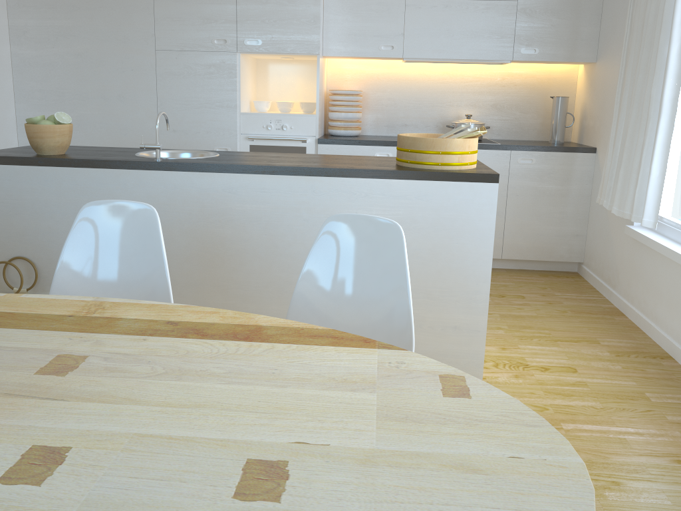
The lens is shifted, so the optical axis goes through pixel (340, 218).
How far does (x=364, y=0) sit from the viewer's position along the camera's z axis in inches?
170

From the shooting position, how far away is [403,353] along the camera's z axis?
1.24m

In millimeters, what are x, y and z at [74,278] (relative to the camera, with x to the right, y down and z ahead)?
(-869, 196, 1920)

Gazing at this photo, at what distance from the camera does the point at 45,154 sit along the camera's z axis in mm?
2744

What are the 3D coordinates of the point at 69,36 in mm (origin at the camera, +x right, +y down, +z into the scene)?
(-1984, -1327, 4309)

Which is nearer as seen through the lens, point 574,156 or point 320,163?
point 320,163

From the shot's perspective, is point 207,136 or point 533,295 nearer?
point 533,295

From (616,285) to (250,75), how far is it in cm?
304

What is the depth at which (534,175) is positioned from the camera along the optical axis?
4271 mm

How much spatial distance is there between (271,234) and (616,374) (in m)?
1.76

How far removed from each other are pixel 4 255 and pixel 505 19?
3.54 meters

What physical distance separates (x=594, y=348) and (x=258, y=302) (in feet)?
5.82

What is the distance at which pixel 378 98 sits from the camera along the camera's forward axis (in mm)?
4818

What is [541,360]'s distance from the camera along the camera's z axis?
2925 millimetres

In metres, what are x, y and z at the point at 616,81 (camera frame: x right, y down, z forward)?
(1.83, -0.90, 3.89)

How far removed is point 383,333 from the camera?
1.75 m

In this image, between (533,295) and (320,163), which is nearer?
(320,163)

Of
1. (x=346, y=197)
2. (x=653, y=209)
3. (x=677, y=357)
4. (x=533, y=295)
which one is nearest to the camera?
(x=346, y=197)

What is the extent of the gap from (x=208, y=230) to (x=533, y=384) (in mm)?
1627

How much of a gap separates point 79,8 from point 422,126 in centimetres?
274

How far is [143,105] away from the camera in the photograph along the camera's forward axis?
4374 millimetres

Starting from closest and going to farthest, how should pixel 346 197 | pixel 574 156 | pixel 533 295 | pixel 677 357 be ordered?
pixel 346 197, pixel 677 357, pixel 533 295, pixel 574 156

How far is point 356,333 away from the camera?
179 cm
